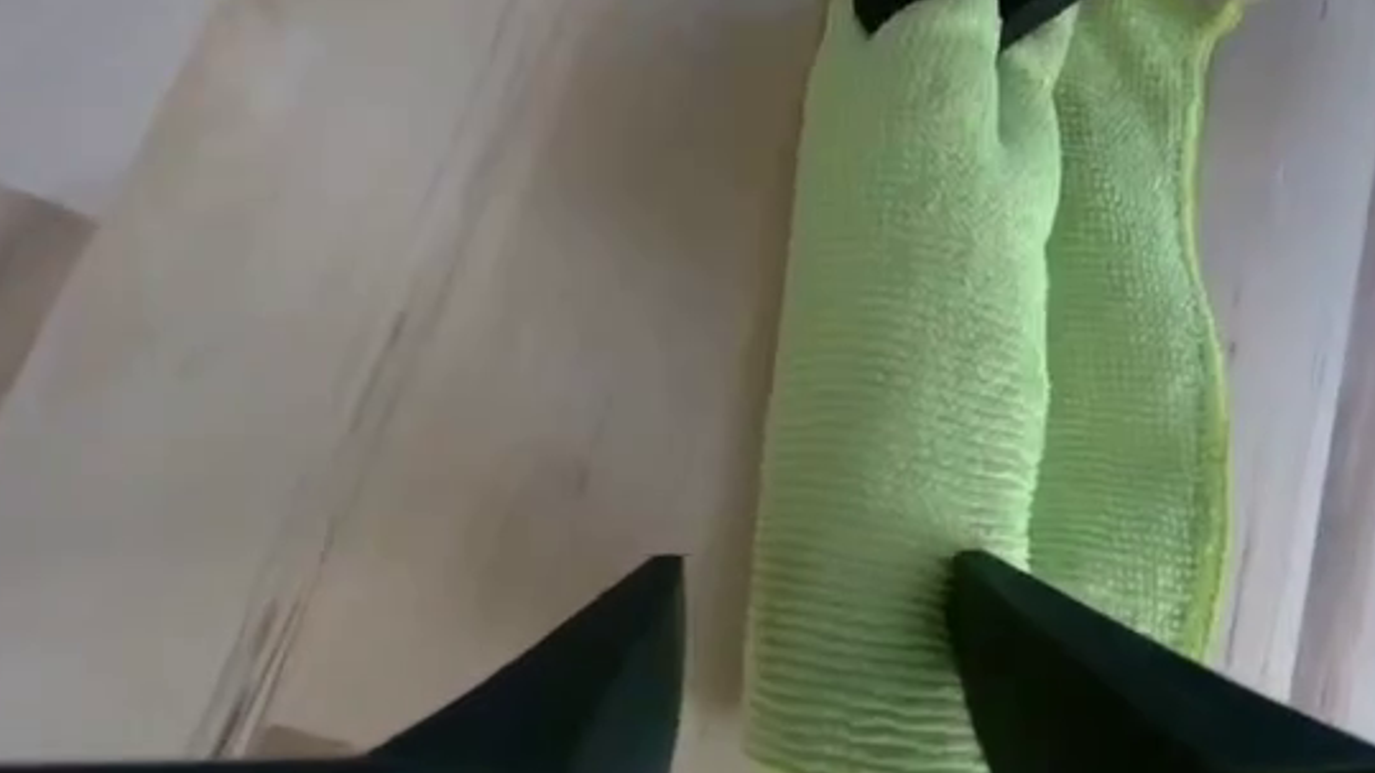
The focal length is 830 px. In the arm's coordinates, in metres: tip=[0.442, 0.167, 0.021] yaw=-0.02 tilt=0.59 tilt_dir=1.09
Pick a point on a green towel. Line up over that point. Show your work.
Green towel: pixel (998, 396)
Spot straight below the gripper: (812, 588)
Offset right in the picture ~ 0.026 m
Offset up in the picture ~ 0.028 m
Picture right, in the arm's axes = (cos(yaw), sin(yaw)) = (cos(-0.02), sin(-0.02)) = (1.000, -0.020)
Picture up, in the arm's axes = (-sin(yaw), cos(yaw)) = (0.020, 1.000)
Move = offset right * picture right + offset up * picture up = 0.026 * (1.000, -0.020) + 0.028 * (0.020, 1.000) = (0.027, 0.027) m
New position = tip + move = (0.442, 0.167) + (0.027, 0.027) = (0.469, 0.194) m
Distance to move = sqrt(0.027**2 + 0.027**2) = 0.038 m
Already lined up (within 0.02 m)? 0.038 >= 0.02, so no
